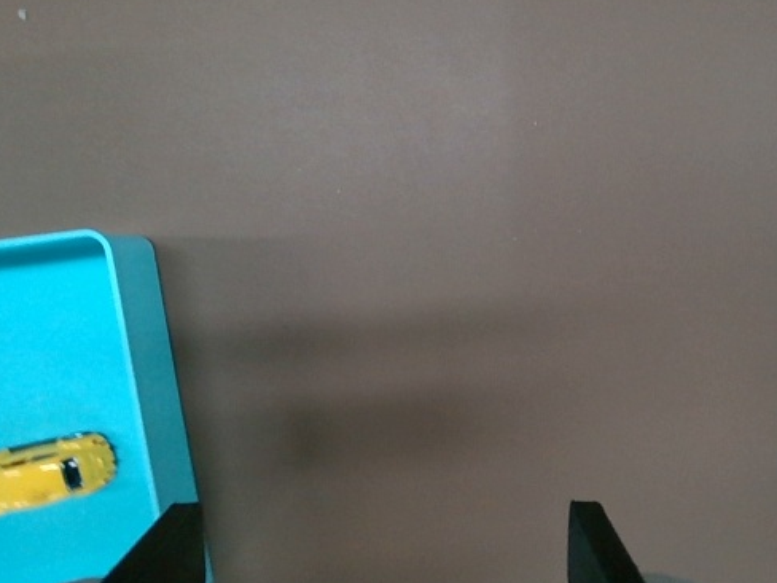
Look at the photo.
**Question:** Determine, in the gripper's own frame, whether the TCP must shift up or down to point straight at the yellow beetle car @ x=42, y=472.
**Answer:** down

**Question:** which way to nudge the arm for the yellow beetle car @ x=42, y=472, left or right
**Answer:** left

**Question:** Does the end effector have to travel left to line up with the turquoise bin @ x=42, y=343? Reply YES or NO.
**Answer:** YES

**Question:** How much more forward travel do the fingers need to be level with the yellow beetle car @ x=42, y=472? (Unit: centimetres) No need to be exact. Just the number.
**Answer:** 28

